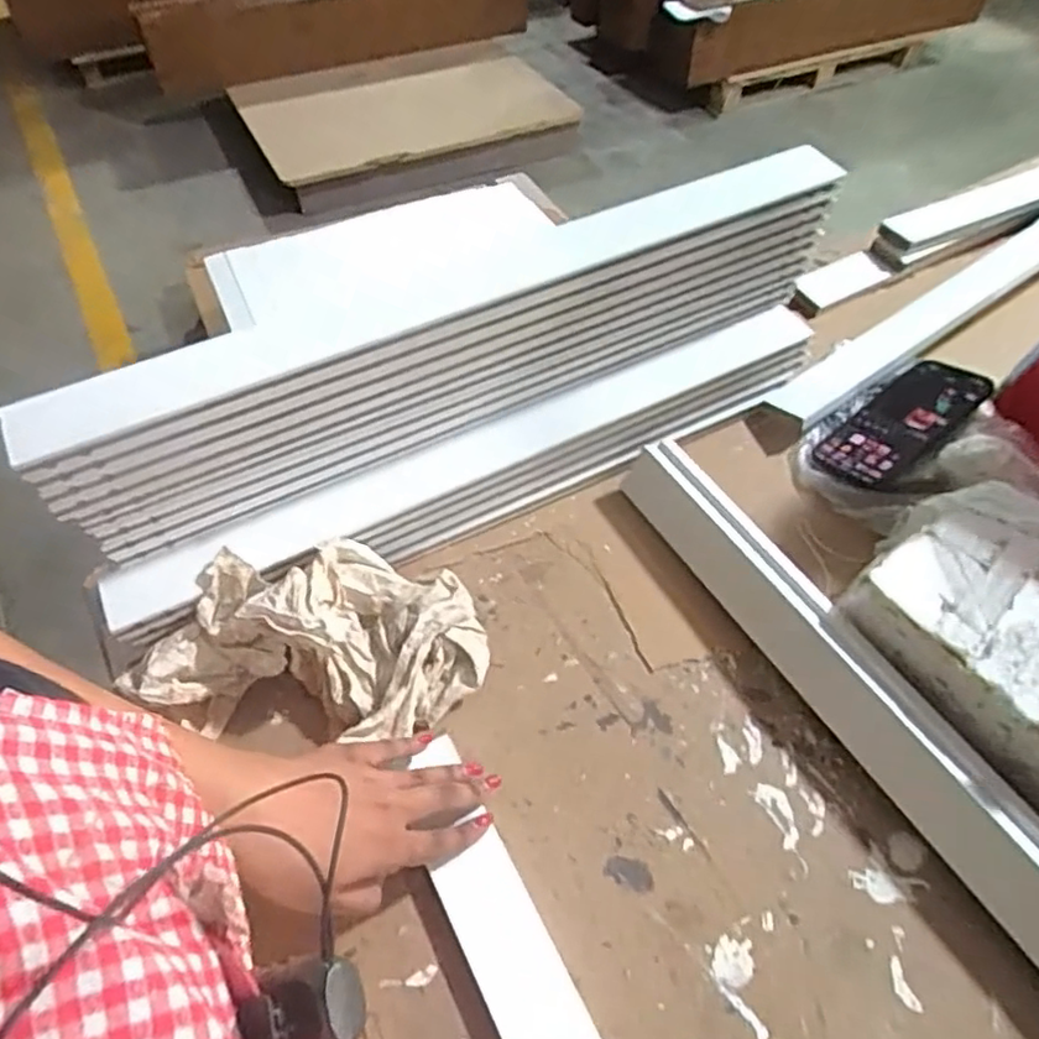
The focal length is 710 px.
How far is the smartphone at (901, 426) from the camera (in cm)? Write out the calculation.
Edges: (837, 481), (965, 369)
Real span across the view ~ 16.6 cm
Apparent span = sqrt((965 - 837)**2 + (481 - 369)**2) = 170 px
Distance = focal length * real span / apparent span = 710 * 16.6 / 170 = 69.3 cm
